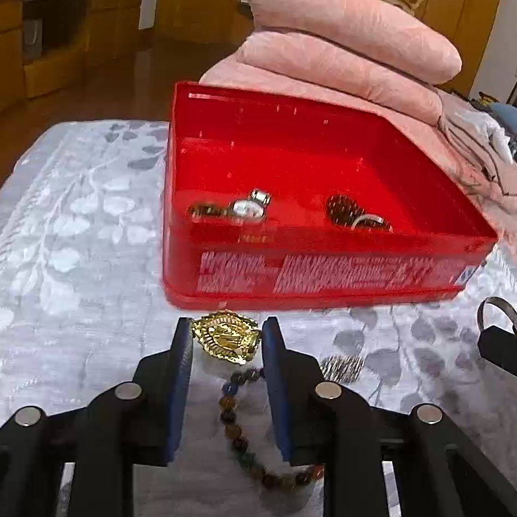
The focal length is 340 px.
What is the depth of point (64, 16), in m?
1.61
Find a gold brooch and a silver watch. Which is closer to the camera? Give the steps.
Gold brooch: at (226, 337), depth ≈ 12.2 cm
Silver watch: at (246, 208), depth ≈ 26.5 cm
Depths: 12.2 < 26.5
Closer to the camera: gold brooch
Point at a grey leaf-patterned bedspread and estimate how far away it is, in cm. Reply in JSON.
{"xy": [51, 251], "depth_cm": 20.8}
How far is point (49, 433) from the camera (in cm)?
6.0
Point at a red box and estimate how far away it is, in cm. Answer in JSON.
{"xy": [315, 276], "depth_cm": 18.7}
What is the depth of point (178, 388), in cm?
8.3
